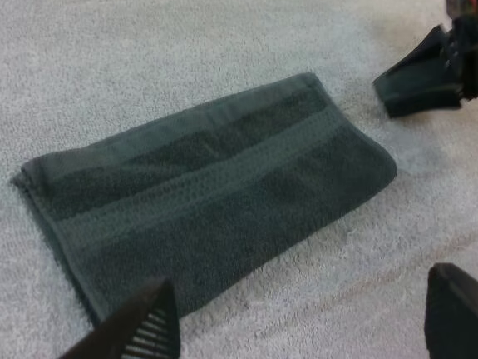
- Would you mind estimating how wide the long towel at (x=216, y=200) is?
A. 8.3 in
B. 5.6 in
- B
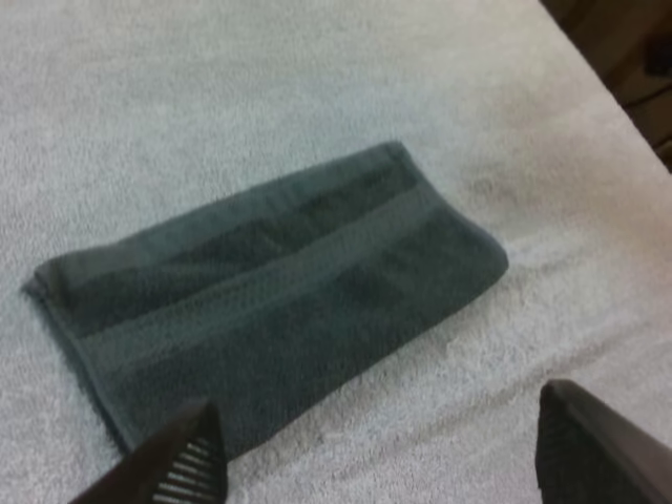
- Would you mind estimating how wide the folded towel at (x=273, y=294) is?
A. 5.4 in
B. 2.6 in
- A
